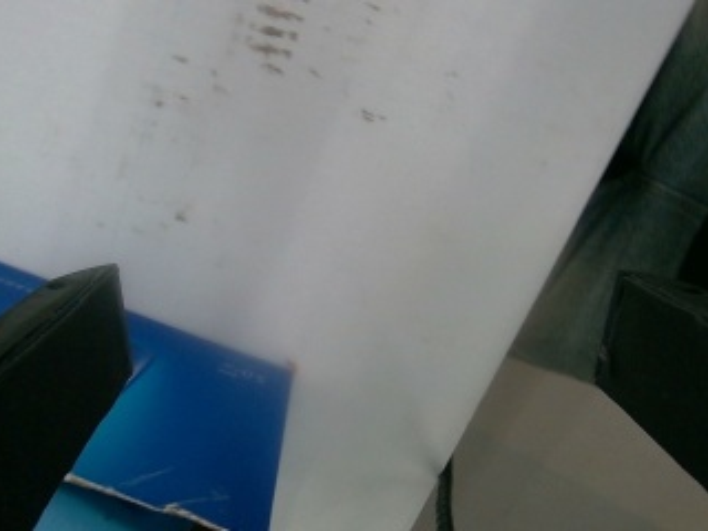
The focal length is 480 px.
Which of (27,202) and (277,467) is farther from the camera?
(27,202)

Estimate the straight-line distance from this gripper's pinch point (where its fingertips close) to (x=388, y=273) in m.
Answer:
0.23

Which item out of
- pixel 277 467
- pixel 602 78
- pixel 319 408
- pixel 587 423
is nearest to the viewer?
pixel 277 467

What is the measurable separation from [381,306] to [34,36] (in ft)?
0.96

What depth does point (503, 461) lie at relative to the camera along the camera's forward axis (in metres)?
1.26

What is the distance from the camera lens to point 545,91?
322 mm

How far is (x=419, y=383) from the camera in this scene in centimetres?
37.3

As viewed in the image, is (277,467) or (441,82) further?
(441,82)

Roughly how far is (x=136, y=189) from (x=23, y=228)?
3.49 inches

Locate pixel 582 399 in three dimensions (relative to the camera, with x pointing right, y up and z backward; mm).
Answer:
(559, -329, -1222)

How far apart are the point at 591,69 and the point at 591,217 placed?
0.25 metres

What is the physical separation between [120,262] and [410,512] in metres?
0.31

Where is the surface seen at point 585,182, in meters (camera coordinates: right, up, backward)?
(0.157, 0.057, -0.340)

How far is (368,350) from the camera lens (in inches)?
14.29

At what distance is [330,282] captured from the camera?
1.137 ft

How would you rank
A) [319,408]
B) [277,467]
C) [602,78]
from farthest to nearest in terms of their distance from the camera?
[319,408] > [602,78] > [277,467]

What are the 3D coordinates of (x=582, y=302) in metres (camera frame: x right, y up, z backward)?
(0.242, -0.039, -0.531)

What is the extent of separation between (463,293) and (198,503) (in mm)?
223

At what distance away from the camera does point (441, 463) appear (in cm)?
39.3

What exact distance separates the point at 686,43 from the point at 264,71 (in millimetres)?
394

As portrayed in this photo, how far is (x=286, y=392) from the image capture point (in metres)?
0.33

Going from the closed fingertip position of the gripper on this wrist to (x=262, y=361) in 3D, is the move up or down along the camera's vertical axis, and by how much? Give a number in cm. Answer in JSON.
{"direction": "down", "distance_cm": 6.4}

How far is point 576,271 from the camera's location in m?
0.53

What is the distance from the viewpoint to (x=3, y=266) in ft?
1.05

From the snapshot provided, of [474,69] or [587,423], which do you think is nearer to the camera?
[474,69]

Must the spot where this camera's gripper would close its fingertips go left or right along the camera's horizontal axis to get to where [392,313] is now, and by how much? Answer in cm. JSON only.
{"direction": "right", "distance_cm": 2.7}

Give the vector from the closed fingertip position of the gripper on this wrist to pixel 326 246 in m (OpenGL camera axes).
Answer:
(-0.020, 0.021, -0.226)
